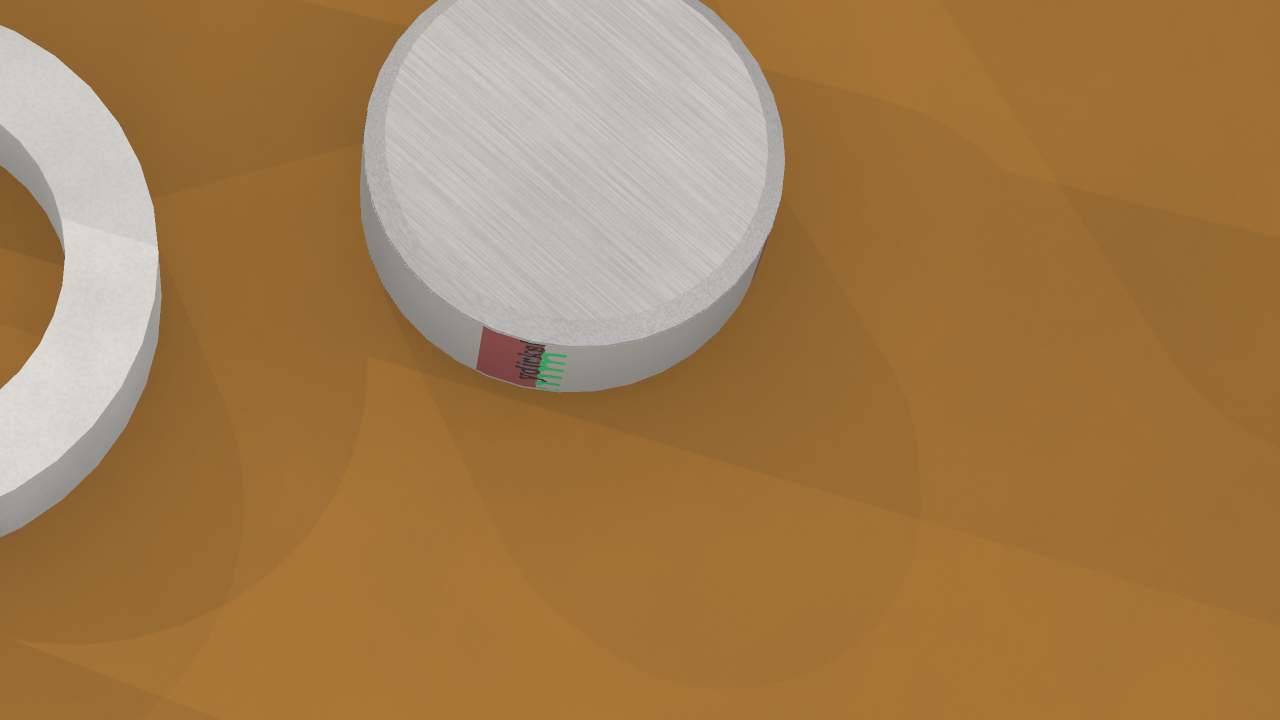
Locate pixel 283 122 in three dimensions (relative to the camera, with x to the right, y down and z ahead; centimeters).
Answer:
(-7.5, -5.0, 74.1)

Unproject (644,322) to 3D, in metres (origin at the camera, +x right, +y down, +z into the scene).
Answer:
(0.001, -0.007, 0.698)

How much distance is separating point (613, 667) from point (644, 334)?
67 millimetres

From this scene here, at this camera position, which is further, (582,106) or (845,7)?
(845,7)

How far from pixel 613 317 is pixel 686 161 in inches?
1.46

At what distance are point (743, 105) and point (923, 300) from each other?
0.061 meters

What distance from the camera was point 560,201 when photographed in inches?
27.70

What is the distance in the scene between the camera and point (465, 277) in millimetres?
696

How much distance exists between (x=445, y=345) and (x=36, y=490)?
0.088 m

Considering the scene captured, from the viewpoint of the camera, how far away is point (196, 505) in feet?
2.332

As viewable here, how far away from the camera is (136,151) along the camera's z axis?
2.414ft

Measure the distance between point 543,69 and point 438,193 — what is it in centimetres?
3.5

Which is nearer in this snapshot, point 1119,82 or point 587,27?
point 587,27

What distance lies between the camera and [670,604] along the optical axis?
71.4cm

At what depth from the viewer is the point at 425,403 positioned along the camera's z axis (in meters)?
0.723

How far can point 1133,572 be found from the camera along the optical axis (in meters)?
0.726

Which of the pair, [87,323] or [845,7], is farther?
[845,7]

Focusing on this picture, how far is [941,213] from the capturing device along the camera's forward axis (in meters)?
0.749

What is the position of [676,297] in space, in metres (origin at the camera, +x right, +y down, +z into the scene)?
(0.007, -0.012, 0.699)

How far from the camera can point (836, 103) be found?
2.480 feet

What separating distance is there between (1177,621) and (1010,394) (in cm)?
5.8
